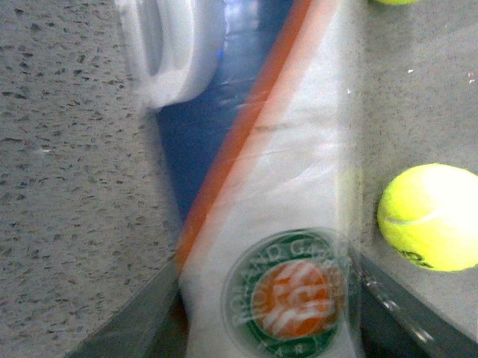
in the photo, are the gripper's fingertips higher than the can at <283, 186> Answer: no
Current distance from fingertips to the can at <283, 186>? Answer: 0.041 m
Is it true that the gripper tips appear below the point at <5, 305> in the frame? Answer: no
